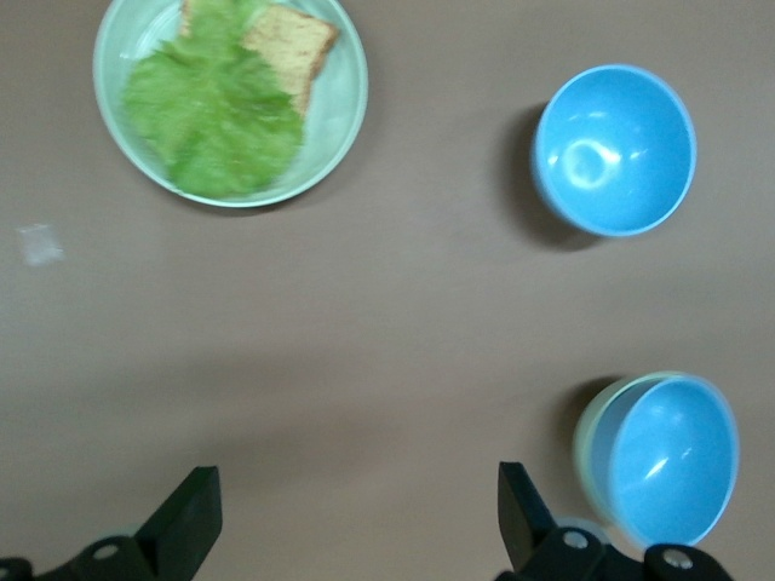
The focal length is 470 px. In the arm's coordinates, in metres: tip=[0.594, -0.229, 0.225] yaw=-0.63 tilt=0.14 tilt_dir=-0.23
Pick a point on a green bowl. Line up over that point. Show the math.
Green bowl: at (593, 446)
Where the gripper would land: (345, 360)
Gap right in the image ≈ 0.194 m
Gap up in the image ≈ -0.068 m
Image right, in the arm's axes = (cos(yaw), sin(yaw)) = (cos(-0.63), sin(-0.63)) = (0.808, -0.589)
Image up, in the arm's axes = (-sin(yaw), cos(yaw)) = (0.589, 0.808)
Move = gap right × image right + gap up × image up = 0.194 × (0.808, -0.589) + (-0.068) × (0.589, 0.808) = (0.117, -0.169) m
Goal = tip + move = (0.594, -0.229) + (0.117, -0.169) = (0.711, -0.398) m
Length of the move = √(0.117² + (-0.169)²) = 0.206 m
Lined up before moving (within 0.02 m)? 0.206 ≥ 0.02, so no
